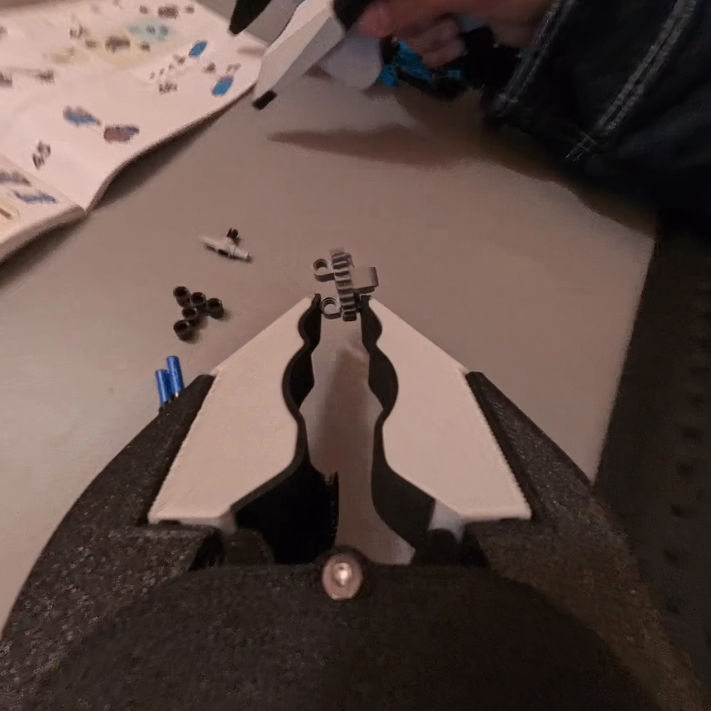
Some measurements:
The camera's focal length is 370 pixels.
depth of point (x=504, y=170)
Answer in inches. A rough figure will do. Roughly 11 inches.
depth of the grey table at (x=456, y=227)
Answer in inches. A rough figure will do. Roughly 9 inches.
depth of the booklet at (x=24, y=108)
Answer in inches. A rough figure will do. Roughly 7 inches.
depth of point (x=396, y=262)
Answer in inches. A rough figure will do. Roughly 9 inches.
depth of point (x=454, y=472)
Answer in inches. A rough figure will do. Roughly 3 inches.
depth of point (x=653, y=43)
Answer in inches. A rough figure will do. Roughly 8 inches.
